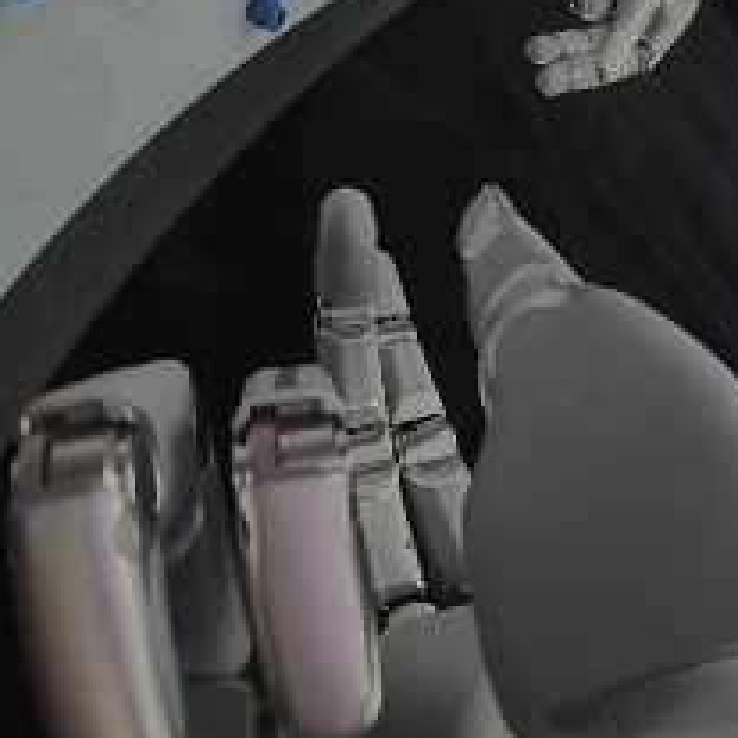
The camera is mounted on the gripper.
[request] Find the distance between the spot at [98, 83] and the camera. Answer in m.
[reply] 0.208
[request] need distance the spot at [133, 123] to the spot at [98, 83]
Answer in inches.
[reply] 1.8
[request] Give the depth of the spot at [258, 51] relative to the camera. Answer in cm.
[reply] 34.7
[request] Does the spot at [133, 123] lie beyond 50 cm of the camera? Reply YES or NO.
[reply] NO
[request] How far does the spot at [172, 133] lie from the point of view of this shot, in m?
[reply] 0.318
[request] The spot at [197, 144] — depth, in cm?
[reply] 35.6
